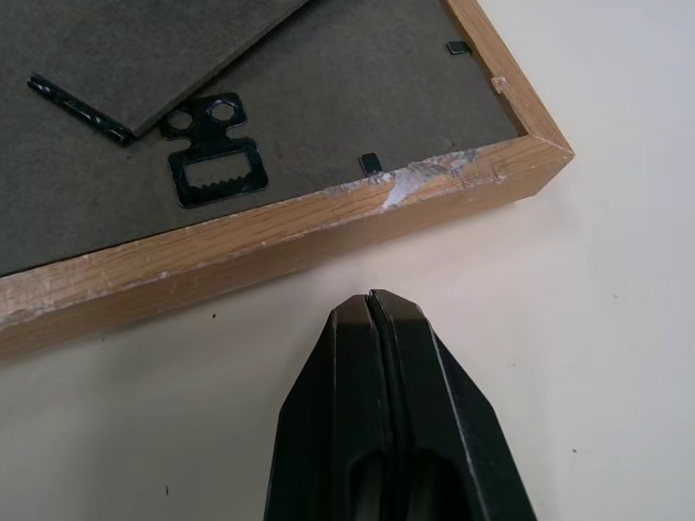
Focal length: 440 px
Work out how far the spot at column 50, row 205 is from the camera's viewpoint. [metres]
0.09 m
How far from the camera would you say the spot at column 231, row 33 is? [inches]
5 in
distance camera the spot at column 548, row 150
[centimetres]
12 cm
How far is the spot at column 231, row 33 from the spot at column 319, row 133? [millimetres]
40 mm
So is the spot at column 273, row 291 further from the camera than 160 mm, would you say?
nope
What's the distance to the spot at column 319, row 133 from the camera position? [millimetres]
112 mm
